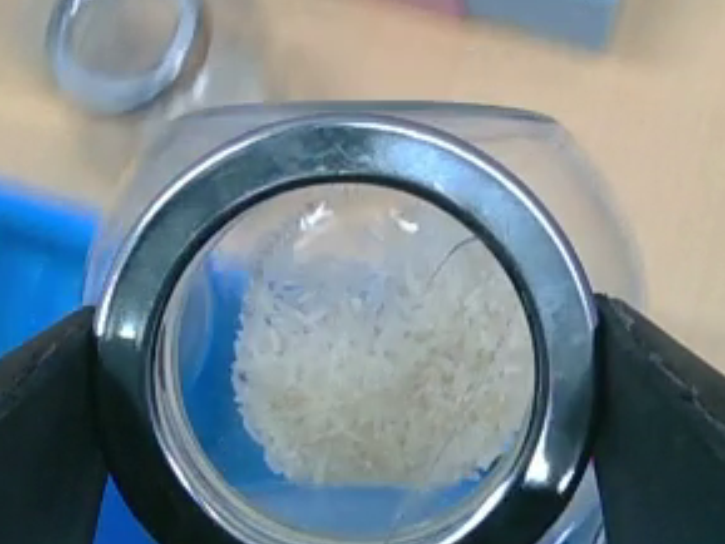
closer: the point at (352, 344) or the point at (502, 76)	point at (352, 344)
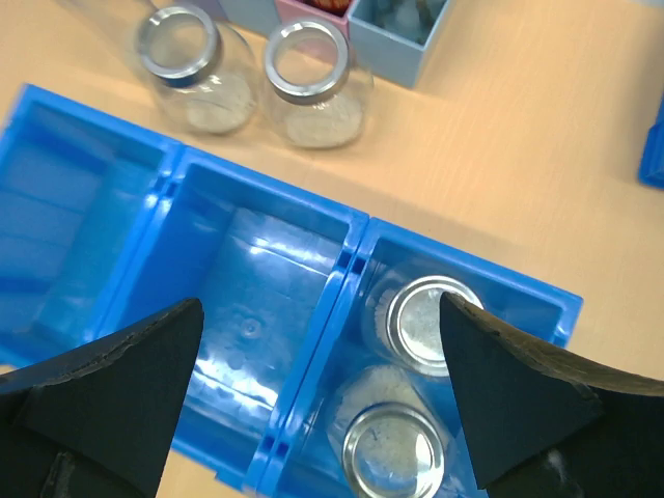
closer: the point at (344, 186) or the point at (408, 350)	point at (408, 350)
